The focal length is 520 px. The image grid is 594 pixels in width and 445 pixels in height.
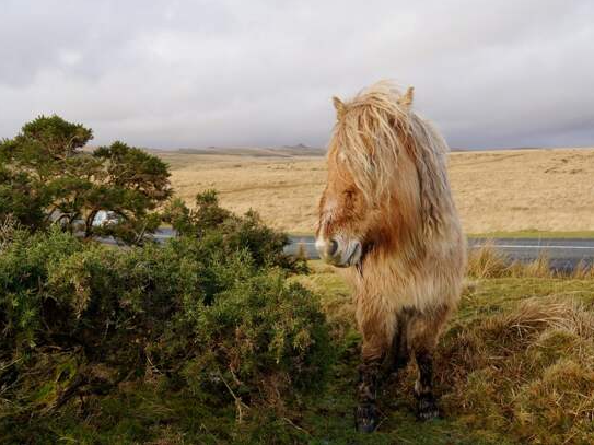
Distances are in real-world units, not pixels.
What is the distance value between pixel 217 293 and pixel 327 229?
3.33 feet

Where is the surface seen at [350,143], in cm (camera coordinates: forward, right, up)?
(340, 35, 52)

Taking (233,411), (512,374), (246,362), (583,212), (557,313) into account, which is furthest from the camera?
(583,212)

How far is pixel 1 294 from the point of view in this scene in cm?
297

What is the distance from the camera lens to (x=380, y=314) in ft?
13.6

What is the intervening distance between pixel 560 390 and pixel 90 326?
3.66 m

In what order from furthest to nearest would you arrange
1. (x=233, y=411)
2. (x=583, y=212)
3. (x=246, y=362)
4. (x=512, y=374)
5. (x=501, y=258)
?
(x=583, y=212) > (x=501, y=258) > (x=512, y=374) > (x=233, y=411) > (x=246, y=362)

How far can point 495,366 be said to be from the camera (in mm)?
4825

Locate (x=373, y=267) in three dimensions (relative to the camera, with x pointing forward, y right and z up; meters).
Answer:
(3.91, 0.58, -0.34)

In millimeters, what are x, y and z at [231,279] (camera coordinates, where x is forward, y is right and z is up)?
(3802, -484, -419)

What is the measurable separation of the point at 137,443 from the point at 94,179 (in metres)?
4.33

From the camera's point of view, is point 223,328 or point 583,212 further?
point 583,212

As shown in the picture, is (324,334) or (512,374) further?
(512,374)

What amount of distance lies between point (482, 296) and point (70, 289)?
570cm

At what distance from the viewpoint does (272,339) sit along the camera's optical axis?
3.18 m

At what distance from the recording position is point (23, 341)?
10.1ft

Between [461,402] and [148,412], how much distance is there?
261cm

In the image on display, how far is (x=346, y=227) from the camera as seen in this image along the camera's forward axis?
10.4ft

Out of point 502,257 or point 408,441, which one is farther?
point 502,257

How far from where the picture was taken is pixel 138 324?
3.48 meters

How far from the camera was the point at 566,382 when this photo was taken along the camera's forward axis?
4.24 meters

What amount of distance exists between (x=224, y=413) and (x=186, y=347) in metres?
0.69

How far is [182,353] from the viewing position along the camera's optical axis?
11.8 ft
